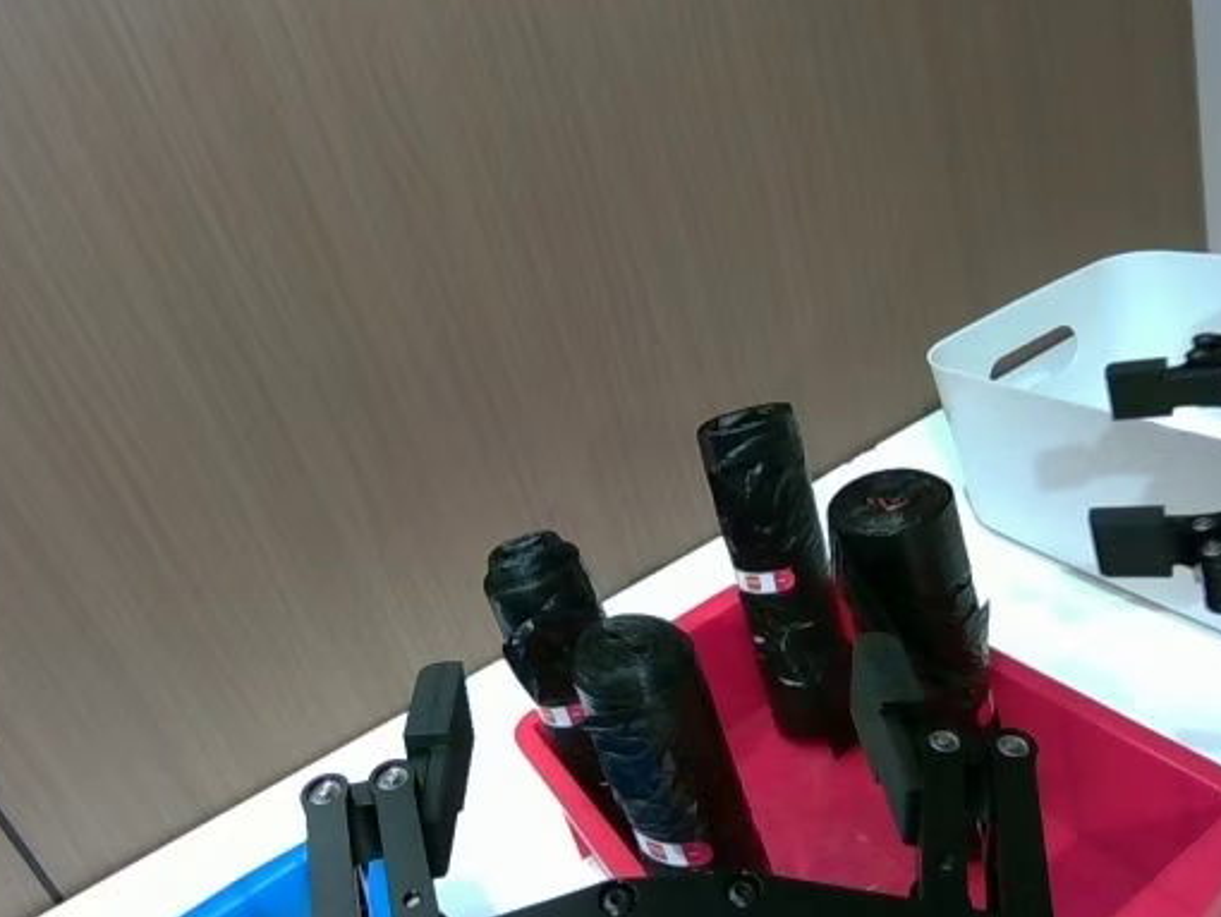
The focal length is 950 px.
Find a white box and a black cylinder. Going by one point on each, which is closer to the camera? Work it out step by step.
White box: at (1045, 456), depth: about 49.9 cm
Black cylinder: at (652, 719), depth: about 29.2 cm
Depths: 29.2 < 49.9
Closer: black cylinder
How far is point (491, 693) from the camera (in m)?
0.585
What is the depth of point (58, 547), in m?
0.482
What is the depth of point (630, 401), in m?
0.621
